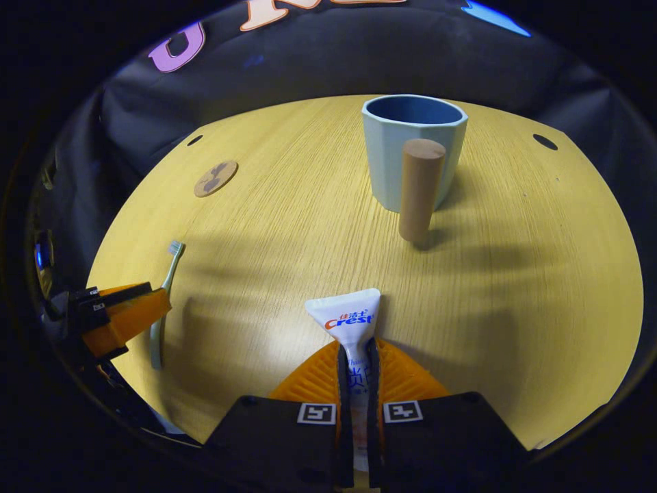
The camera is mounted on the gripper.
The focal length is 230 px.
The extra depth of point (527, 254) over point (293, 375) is 1.5 inches.
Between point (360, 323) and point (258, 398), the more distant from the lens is point (360, 323).
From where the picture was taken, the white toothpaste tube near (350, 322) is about 4.9 inches away.
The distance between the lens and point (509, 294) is 4.8 inches.
